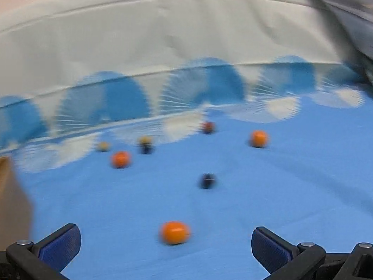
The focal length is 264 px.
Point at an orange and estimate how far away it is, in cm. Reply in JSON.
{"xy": [173, 232], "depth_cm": 38.9}
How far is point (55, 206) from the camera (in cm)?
50.5
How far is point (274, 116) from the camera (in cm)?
68.0
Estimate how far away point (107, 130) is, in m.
0.720
